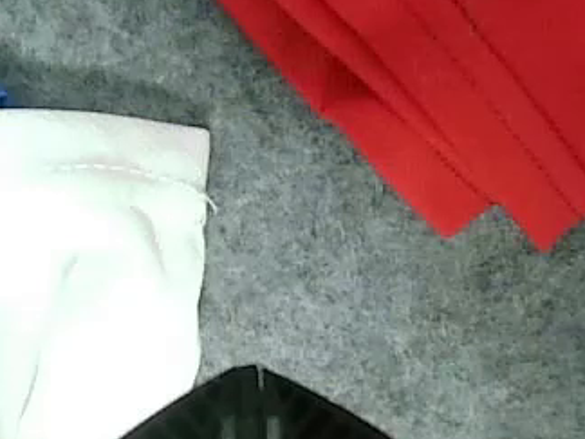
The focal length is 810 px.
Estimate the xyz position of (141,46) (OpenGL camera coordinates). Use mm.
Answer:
(-30, 34, -164)

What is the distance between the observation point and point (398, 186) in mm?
169

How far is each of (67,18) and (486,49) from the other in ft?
0.267

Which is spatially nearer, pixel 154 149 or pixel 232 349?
pixel 154 149

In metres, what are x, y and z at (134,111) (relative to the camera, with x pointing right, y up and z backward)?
(-0.032, 0.022, -0.169)

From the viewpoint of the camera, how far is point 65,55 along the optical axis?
0.540 ft

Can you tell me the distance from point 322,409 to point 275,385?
0.41 inches

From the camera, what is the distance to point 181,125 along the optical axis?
0.163m

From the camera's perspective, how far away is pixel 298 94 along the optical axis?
0.550 ft

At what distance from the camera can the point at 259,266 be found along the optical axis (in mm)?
182

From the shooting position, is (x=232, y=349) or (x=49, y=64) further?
(x=232, y=349)

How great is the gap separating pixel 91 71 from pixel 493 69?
0.261ft

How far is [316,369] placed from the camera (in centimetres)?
19.2

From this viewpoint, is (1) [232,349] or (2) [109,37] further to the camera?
(1) [232,349]

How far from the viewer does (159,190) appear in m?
0.162

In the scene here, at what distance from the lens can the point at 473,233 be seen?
0.180 metres

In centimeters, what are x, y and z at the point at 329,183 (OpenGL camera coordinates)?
(0.8, 0.8, -17.5)

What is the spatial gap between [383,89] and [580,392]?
0.093 m

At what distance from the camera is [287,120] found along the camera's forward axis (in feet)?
0.556

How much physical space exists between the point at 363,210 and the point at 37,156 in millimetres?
68

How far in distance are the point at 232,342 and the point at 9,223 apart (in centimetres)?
5.8
